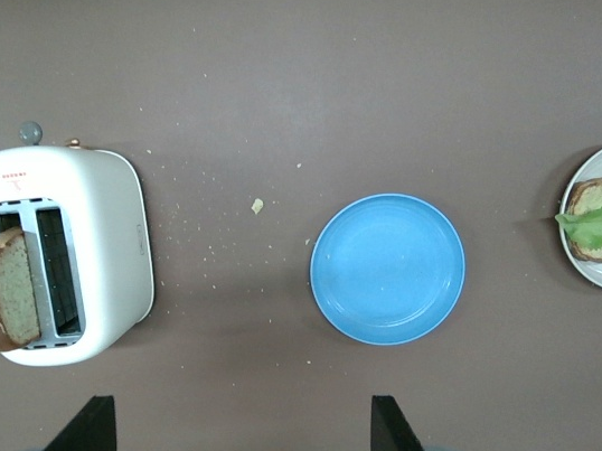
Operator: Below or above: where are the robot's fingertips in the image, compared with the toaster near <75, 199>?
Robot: Below
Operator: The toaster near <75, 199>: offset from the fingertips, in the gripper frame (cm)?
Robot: 17.9 centimeters to the left / 8.0 centimeters up / 25.8 centimeters forward
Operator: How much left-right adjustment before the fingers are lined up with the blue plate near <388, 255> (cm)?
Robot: 16.3 centimeters to the right
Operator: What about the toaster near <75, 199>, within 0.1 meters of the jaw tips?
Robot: No
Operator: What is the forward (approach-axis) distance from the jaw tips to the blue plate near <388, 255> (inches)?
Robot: About 16.1 inches
